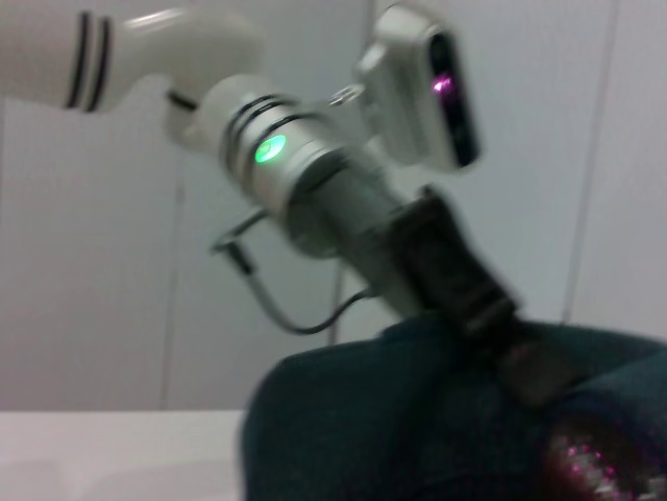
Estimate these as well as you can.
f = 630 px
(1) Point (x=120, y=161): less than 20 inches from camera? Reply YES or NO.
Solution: NO
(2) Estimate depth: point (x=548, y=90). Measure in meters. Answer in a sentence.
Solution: From the viewpoint of this photo, point (x=548, y=90) is 0.649 meters away.
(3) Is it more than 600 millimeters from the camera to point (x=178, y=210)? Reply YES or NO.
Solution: YES
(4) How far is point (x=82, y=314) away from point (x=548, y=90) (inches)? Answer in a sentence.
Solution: The estimated distance from point (x=548, y=90) to point (x=82, y=314) is 34.2 inches.
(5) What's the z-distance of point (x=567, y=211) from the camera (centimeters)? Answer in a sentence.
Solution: The camera is separated from point (x=567, y=211) by 60.5 centimeters.
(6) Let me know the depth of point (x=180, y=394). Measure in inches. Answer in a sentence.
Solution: From the lens, point (x=180, y=394) is about 45.8 inches away.
